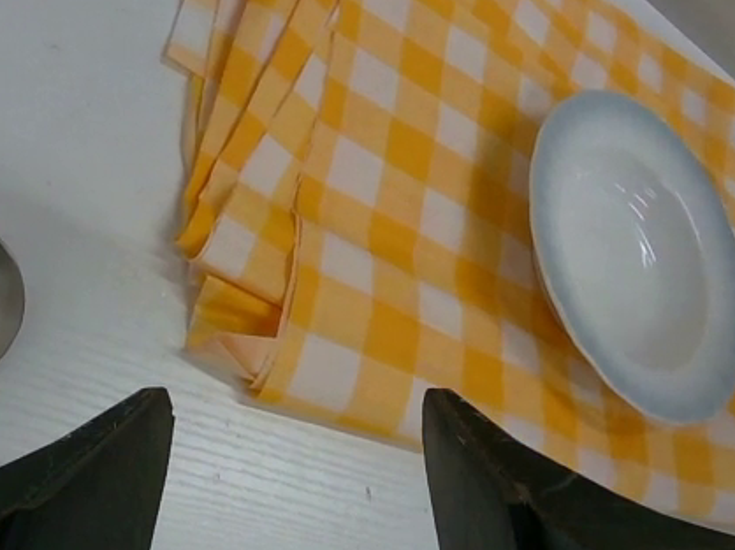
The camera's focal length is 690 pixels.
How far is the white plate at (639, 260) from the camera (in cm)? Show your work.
Physical span ~ 17.8 cm
Edge pixels: (575, 95), (699, 418)
Span in pixels = sqrt((699 - 575)**2 + (418 - 95)**2) = 346 px
Depth = focal length * physical span / span in pixels = 690 * 17.8 / 346 = 35.5 cm
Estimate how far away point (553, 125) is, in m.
0.338
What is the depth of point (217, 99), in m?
0.273
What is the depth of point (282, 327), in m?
0.251
